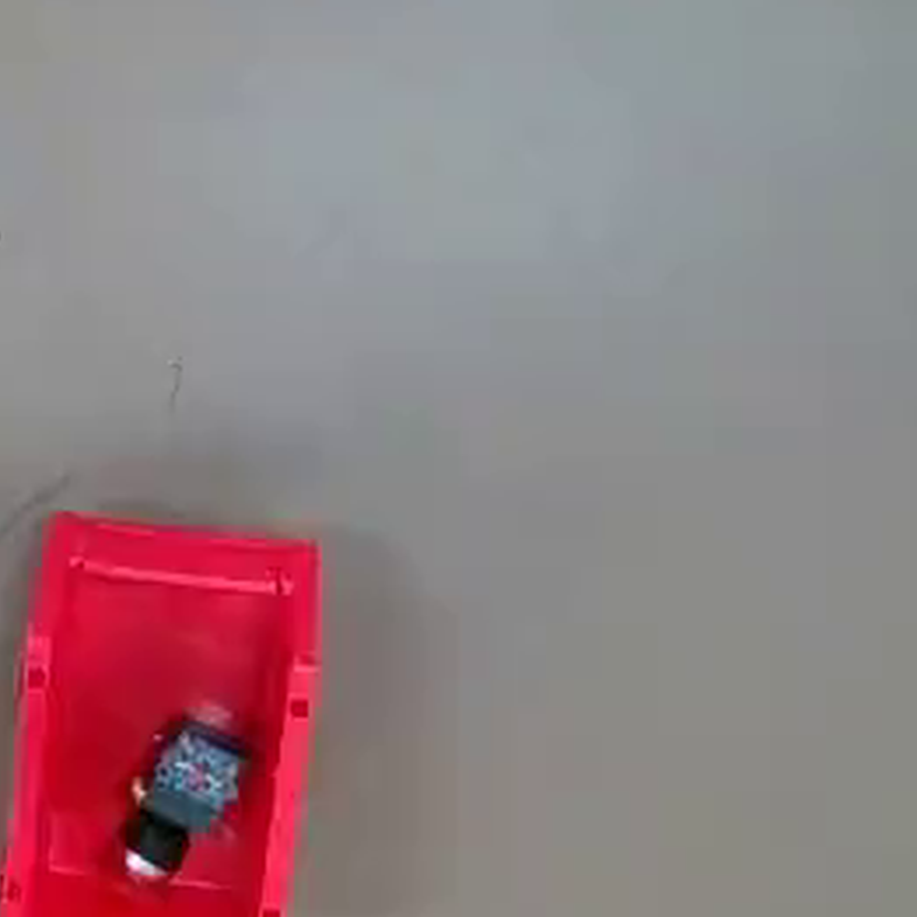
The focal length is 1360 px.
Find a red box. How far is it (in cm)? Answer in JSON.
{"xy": [162, 624], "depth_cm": 58.3}
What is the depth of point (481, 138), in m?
0.57
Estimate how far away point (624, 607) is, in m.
0.60
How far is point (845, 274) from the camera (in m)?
0.58
